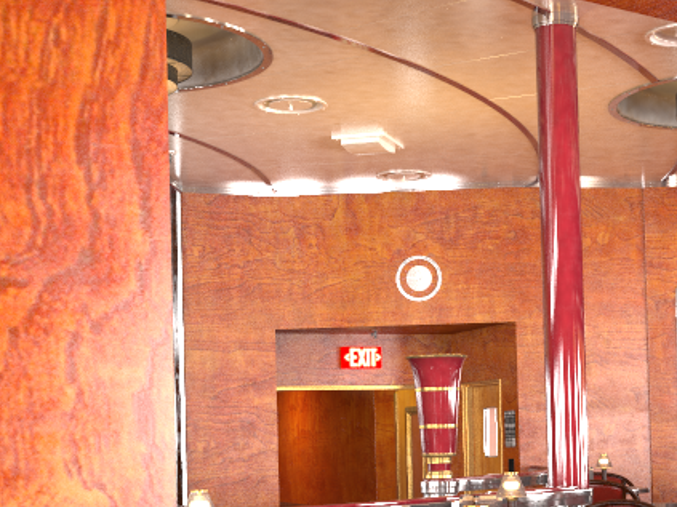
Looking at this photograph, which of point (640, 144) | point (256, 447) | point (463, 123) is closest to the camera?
point (463, 123)

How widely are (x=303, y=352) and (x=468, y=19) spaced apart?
5.59 meters

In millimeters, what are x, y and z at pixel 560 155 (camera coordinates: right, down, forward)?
(1096, -480, 7003)

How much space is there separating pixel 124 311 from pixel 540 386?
31.3ft

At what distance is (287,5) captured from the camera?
22.9 ft

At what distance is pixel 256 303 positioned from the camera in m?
11.8

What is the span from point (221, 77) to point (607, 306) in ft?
14.9

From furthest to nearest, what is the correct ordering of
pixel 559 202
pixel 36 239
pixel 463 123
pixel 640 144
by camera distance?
pixel 640 144, pixel 463 123, pixel 559 202, pixel 36 239

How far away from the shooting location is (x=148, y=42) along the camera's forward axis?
2256mm

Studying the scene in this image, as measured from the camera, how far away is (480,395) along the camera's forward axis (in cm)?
1234

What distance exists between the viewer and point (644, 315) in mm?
11638

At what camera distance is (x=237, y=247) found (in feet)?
38.7

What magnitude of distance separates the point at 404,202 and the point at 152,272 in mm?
9620

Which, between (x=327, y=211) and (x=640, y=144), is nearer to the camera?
(x=640, y=144)

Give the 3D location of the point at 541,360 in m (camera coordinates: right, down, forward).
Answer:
(1.66, 0.87, 11.50)

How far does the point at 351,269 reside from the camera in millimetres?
11780

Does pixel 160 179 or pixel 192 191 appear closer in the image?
pixel 160 179

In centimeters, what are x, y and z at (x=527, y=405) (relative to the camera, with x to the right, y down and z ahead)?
(154, 123, 1144)

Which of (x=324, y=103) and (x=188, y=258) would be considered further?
(x=188, y=258)

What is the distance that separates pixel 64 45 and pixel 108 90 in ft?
0.29

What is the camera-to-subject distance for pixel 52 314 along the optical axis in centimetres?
213

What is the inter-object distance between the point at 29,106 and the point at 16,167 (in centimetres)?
9

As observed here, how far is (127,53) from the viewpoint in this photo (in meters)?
2.24
